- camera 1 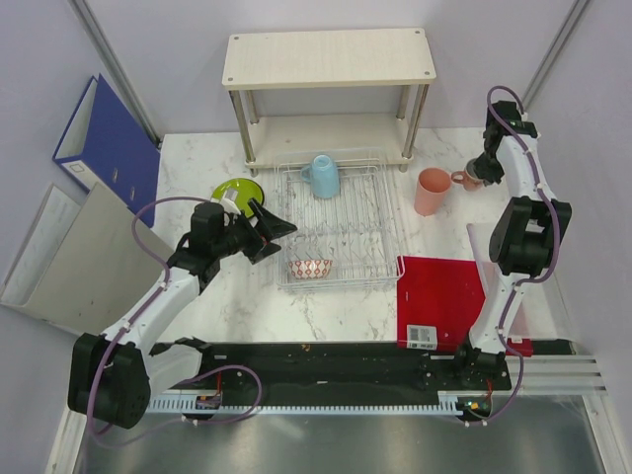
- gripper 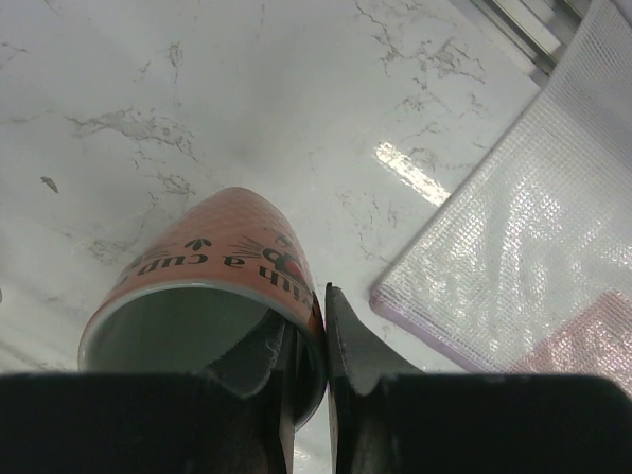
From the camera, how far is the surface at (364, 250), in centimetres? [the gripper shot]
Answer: About 26.4 cm from the camera.
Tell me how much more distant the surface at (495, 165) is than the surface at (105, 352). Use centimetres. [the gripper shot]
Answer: Around 12.1 cm deeper.
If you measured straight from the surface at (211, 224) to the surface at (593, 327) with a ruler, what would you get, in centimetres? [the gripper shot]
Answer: It's about 27.2 cm.
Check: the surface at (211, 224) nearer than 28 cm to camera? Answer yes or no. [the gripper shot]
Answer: yes
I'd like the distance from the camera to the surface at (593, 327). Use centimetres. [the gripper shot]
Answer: The camera is 27.6 cm from the surface at (593, 327).
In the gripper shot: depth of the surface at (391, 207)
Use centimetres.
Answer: It's about 25.5 cm away.
